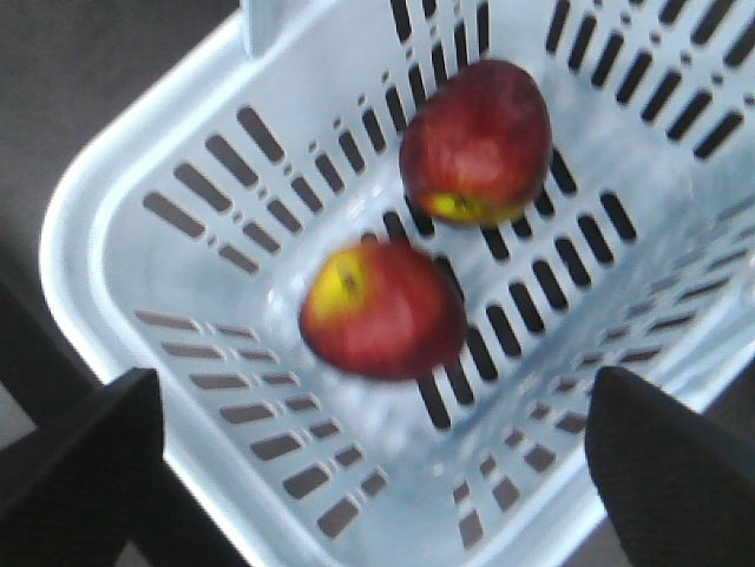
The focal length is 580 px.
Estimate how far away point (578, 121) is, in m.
0.34
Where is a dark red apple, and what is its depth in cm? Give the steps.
Position in the image: (478, 144)
Endpoints: (476, 63), (476, 223)
Apparent size = 223 − 63 = 160 px
Physical size ≈ 7.7 cm
Distance = focal length × physical size ÷ apparent size = 580 × 7.7 ÷ 160 = 27.9 cm
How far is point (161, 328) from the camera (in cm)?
22.9
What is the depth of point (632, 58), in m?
0.29
